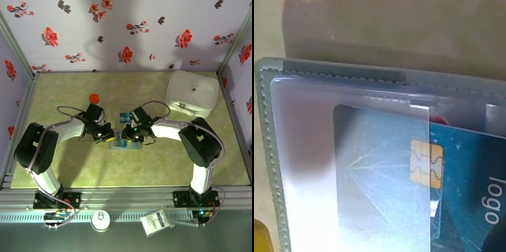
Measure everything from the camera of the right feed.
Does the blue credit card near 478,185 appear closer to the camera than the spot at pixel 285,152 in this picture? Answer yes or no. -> Yes
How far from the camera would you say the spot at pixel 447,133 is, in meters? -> Looks like 0.085 meters.
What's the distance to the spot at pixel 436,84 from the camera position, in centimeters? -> 9.4 centimeters, roughly.
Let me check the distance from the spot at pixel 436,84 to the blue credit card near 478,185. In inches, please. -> My estimate is 1.0 inches.
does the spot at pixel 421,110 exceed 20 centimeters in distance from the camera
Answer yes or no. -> No
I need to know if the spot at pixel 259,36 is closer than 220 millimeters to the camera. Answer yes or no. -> Yes
